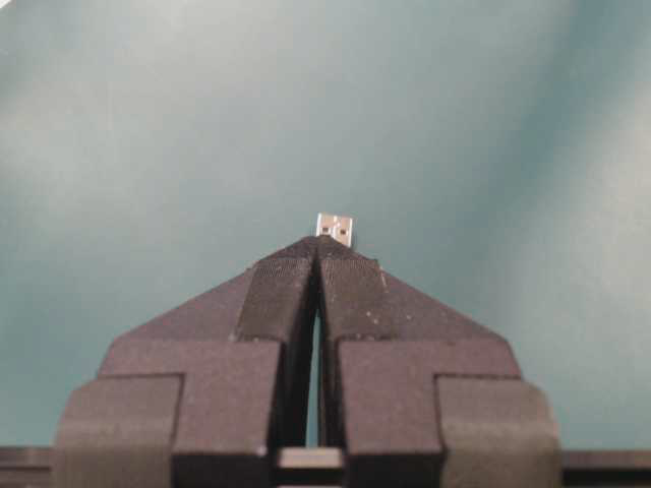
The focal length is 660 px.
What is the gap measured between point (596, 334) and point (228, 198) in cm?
13.0

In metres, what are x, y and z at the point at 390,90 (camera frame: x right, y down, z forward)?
(0.026, -0.062, 0.250)

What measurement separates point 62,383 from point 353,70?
0.501ft

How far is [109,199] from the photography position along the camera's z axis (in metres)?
0.214

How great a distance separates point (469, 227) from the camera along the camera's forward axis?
229 mm

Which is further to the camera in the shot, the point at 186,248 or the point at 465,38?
the point at 465,38

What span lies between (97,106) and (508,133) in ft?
0.493

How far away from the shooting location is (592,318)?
8.74 inches

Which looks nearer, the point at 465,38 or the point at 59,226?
the point at 59,226

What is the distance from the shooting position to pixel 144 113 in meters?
0.235

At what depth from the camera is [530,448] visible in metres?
0.068

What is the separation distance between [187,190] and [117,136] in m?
0.034

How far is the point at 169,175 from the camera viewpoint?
222 millimetres

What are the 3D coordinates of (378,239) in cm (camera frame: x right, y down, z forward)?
(1.9, -0.5, 22.0)

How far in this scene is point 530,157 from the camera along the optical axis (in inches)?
9.69

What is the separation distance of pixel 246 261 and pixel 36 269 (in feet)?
0.206

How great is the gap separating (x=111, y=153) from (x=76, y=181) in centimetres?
1.6

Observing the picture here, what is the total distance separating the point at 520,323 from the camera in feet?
0.707

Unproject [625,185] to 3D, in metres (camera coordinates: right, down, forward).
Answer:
(0.113, -0.025, 0.247)

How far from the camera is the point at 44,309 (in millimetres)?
192
